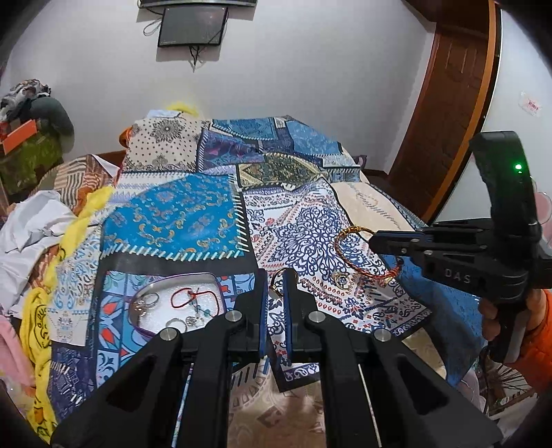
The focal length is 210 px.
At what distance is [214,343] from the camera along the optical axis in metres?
0.062

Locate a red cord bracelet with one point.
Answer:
(191,298)

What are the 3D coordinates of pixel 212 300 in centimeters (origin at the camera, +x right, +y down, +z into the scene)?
(-6.1, 7.5, 18.7)

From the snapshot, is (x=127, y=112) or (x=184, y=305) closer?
(x=184, y=305)

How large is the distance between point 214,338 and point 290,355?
28 mm

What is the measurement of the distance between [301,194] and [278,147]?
38.8 centimetres

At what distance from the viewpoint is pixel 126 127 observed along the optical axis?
1.077m

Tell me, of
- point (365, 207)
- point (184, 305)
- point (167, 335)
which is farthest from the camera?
point (365, 207)

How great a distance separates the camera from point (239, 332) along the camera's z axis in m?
0.072

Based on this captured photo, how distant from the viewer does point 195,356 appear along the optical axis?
6.1cm

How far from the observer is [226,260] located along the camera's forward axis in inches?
10.35

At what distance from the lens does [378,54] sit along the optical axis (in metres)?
1.214

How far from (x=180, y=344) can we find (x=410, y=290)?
245 mm

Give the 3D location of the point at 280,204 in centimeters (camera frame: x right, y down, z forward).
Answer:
(0.6, -3.1, 35.5)

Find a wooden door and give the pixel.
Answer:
(448, 103)

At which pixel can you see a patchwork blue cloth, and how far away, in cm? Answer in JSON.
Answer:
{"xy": [179, 214], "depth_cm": 29.9}

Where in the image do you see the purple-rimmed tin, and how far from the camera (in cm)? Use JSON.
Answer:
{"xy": [211, 275], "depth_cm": 20.4}

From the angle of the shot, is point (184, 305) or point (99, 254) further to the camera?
point (99, 254)

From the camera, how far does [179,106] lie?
44.91 inches

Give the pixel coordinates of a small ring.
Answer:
(273,287)

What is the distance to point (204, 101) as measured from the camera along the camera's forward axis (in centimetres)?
118.9

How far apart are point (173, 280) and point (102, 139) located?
1554mm
